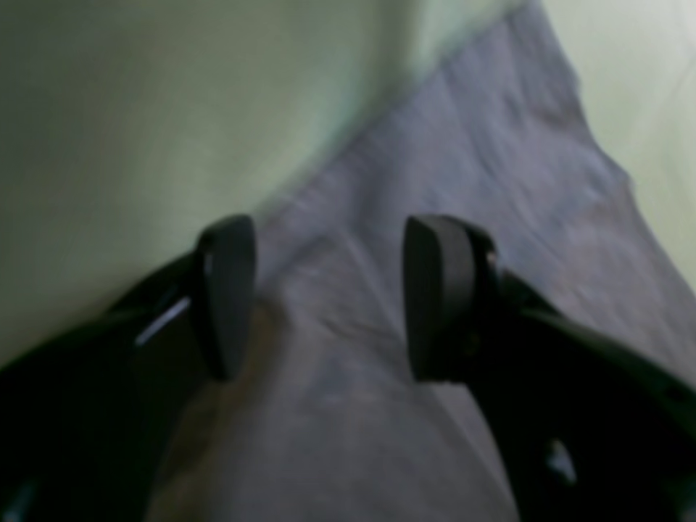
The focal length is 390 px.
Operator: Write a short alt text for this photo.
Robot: A blurry close-up of grey fabric on a pale greenish surface, seen between two black gripper fingers.
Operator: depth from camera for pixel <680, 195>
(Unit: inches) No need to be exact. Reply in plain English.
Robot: It's 12 inches away.
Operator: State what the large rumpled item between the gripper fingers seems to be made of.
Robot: It seems to be made of soft woven or knitted fabric.
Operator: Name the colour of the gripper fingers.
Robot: Black
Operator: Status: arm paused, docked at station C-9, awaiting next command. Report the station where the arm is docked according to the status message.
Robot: C-9
